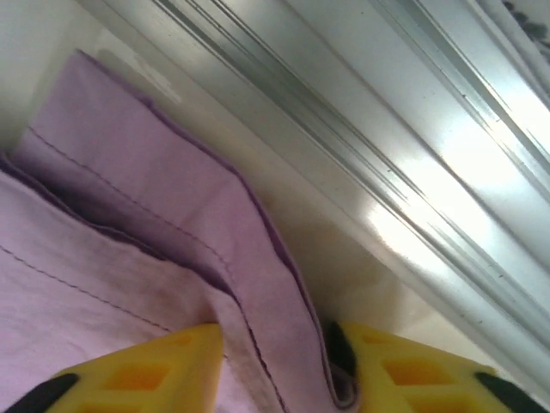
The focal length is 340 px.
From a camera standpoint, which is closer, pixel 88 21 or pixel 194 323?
pixel 88 21

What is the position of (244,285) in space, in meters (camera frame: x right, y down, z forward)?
(-0.007, 0.018, 0.080)

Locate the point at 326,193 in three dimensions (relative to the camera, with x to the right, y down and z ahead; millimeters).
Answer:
(12, -4, 82)

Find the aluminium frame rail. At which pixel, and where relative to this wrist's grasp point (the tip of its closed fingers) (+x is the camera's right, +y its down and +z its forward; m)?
(412, 164), offset (0.032, -0.046, -0.012)

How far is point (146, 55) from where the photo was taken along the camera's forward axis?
68 mm

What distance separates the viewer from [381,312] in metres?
0.096

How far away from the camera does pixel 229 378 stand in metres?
0.092

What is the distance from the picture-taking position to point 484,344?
10.2 cm

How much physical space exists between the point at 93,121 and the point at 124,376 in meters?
0.053

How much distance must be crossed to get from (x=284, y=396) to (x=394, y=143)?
0.219 feet

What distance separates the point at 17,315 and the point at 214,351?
51 millimetres

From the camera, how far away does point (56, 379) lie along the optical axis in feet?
0.208

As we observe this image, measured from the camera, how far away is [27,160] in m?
0.074

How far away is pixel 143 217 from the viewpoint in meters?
0.078

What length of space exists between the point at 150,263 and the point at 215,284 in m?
0.016

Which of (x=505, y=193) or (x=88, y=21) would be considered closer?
(x=88, y=21)

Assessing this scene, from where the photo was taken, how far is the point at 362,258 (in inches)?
3.48
